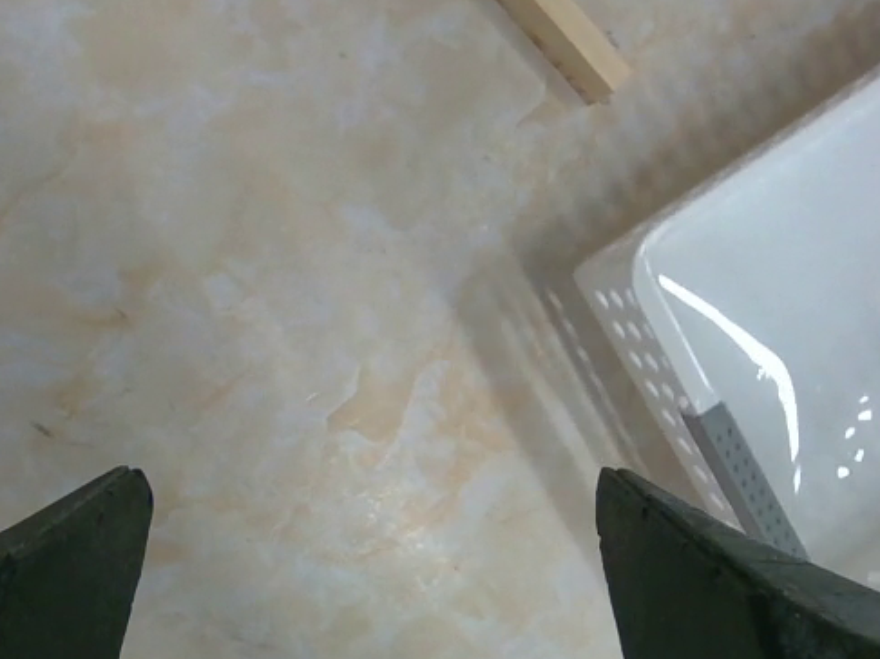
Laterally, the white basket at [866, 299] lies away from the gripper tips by 238 mm right.
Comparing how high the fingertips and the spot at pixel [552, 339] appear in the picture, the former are lower.
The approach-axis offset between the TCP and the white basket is 192 mm.
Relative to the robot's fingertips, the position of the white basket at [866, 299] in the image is higher.
